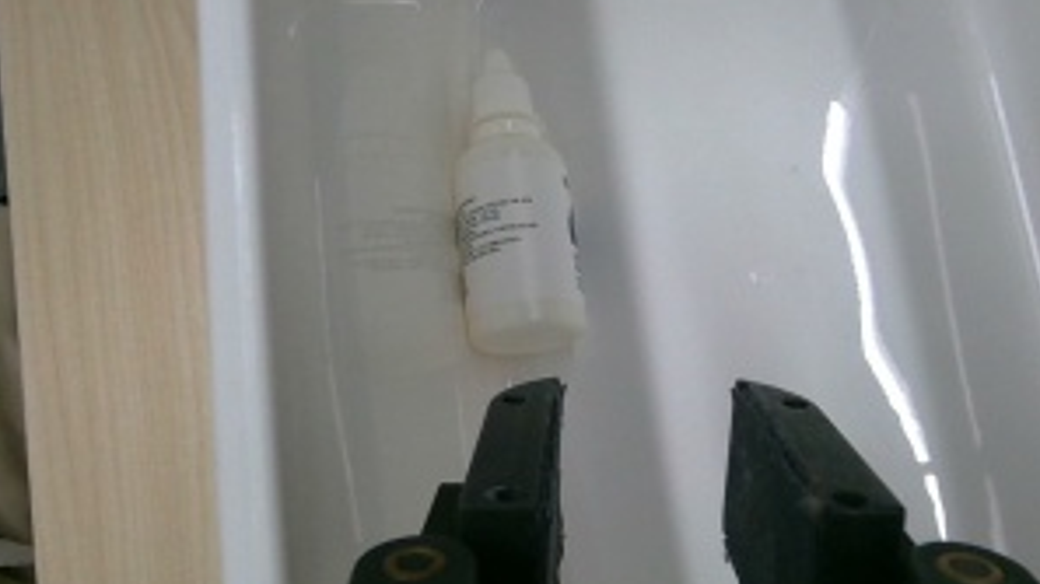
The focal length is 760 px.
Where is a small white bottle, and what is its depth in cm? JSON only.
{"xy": [516, 229], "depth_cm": 19.8}
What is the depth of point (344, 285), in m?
0.227
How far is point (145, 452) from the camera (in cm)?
22.3
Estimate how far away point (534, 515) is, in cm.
7.5
